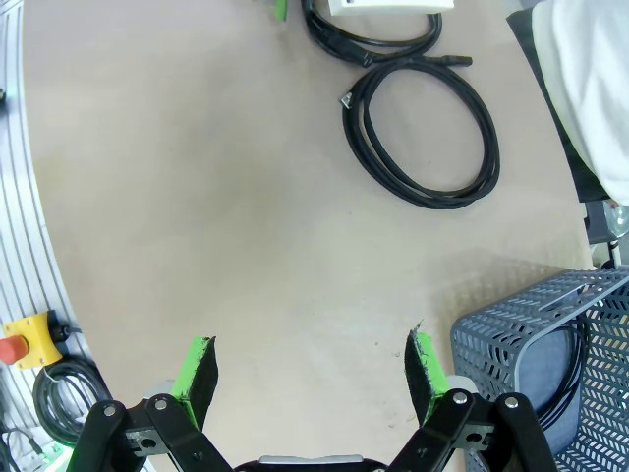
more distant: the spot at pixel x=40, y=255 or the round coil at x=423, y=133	The spot at pixel x=40, y=255
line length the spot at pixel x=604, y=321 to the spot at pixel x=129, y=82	0.605 m
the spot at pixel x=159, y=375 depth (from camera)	0.311 m
